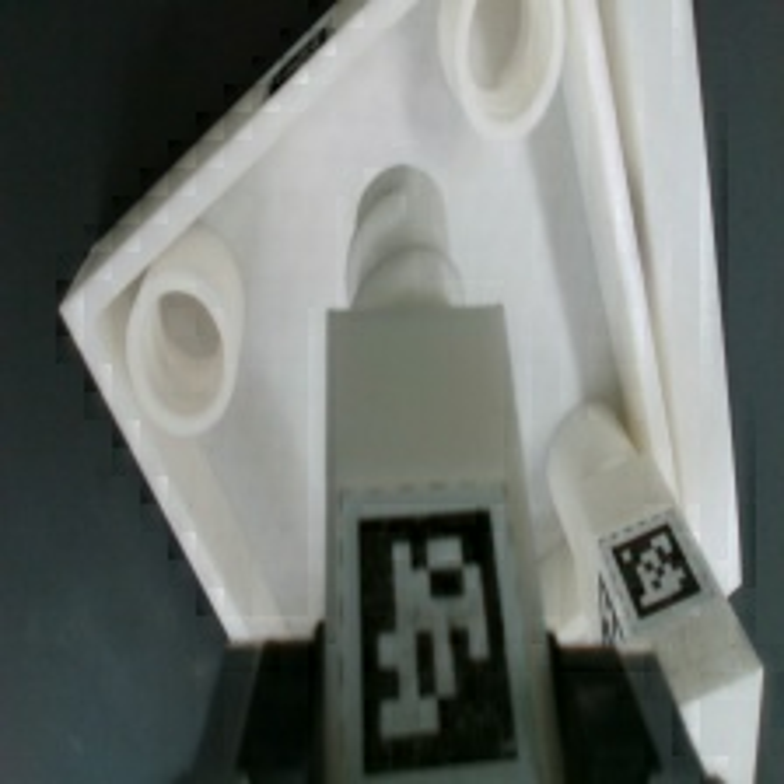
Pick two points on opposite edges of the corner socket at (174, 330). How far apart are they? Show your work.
True size ≈ 3.4 cm
Edges: (127, 330), (239, 330)
Size in pixels = 239 − 127 = 112 px
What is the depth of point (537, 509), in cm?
24.6
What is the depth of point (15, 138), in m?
0.180
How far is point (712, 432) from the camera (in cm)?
21.2
